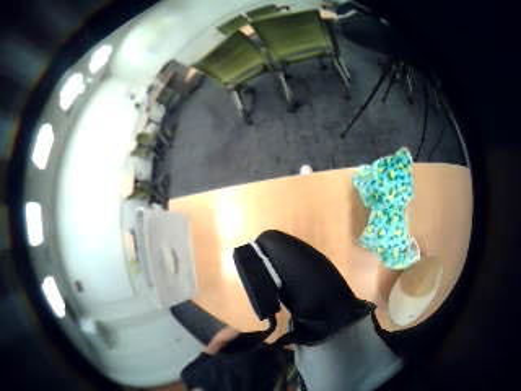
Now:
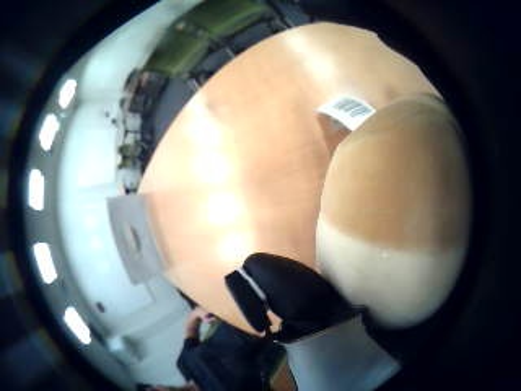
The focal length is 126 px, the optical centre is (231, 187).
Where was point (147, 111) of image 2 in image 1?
[172, 106]
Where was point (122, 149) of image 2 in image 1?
[140, 136]
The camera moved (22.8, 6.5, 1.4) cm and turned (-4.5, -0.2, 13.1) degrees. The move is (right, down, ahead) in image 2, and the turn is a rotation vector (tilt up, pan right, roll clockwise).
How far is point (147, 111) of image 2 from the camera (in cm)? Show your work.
Same point in image 1: (172, 106)
Lens distortion: too large to triangulate
Depth by eye ≈ 265.3 cm
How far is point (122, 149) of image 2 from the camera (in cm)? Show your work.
Same point in image 1: (140, 136)
Lens distortion: too large to triangulate
Depth by eye ≈ 199.4 cm
